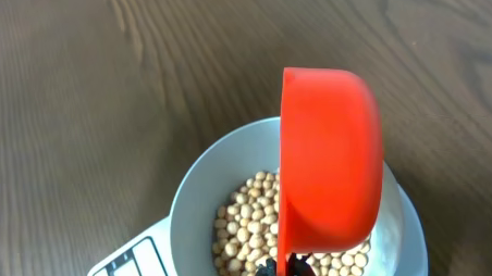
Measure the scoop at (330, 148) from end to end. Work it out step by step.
Physical span ≈ 5.4 cm
Edge pixels: (328, 252), (333, 70)
Span in the image = sqrt((333 - 328)^2 + (252 - 70)^2) = 182 px
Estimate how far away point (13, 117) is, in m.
0.38
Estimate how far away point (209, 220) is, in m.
0.21
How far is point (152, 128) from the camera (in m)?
0.33
